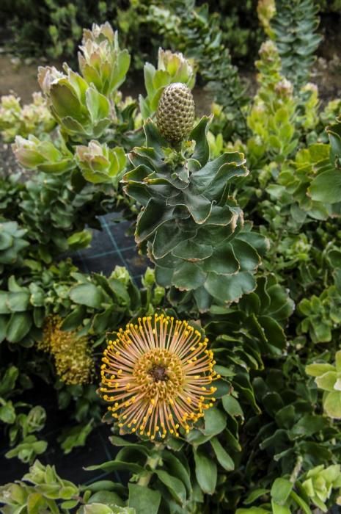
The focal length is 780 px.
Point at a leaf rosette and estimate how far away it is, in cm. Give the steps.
Location: (193, 219)
Edge pixels: (152, 121), (222, 303)
Apparent span = √((222 - 152)² + (303 - 121)²) = 195 px
True span ≈ 15.7 cm
Depth = focal length · true span / apparent span = 780 · 15.7 / 195 = 62.8 cm
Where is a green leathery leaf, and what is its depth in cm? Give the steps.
Location: (116, 466)
Edge pixels: (85, 468), (143, 468)
Apparent span = 143 - 85 = 58 px
True span ≈ 5.0 cm
Depth = focal length · true span / apparent span = 780 · 5.0 / 58 = 67.2 cm
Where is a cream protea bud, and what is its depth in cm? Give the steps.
Location: (176, 111)
Edge pixels: (173, 141), (178, 82)
Apparent span = √((178 - 173)² + (141 - 82)²) = 59 px
True span ≈ 4.5 cm
Depth = focal length · true span / apparent span = 780 · 4.5 / 59 = 59.5 cm
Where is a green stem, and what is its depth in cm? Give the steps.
Location: (151, 464)
Edge pixels: (142, 484), (160, 443)
Apparent span = √((160 - 142)² + (484 - 443)²) = 45 px
True span ≈ 4.1 cm
Depth = focal length · true span / apparent span = 780 · 4.1 / 45 = 71.1 cm
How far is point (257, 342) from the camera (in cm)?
76.3
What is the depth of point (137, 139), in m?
0.82
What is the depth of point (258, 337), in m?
0.76
